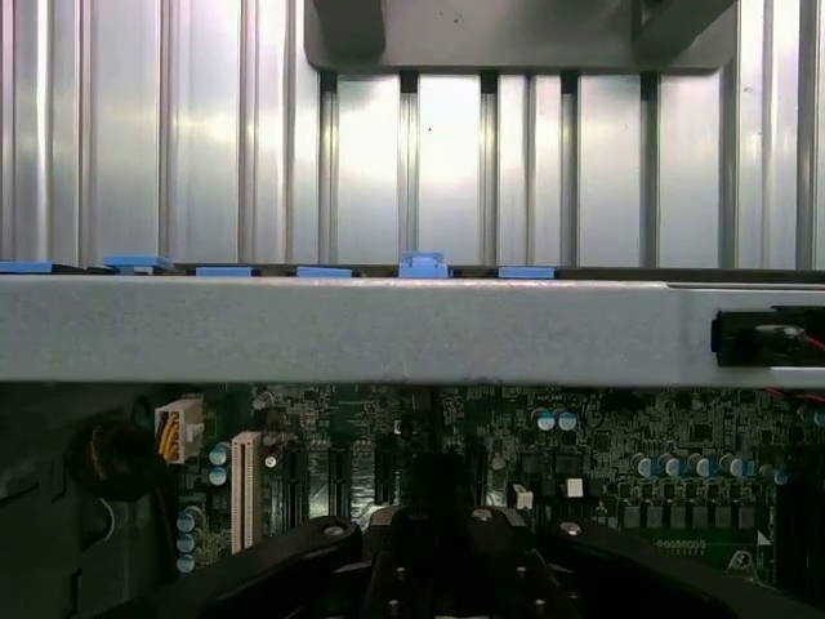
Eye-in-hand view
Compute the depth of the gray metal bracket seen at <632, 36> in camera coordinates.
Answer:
24.5 centimeters.
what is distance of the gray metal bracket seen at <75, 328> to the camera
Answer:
7.9 centimeters.
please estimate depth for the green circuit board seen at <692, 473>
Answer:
22.9 centimeters.
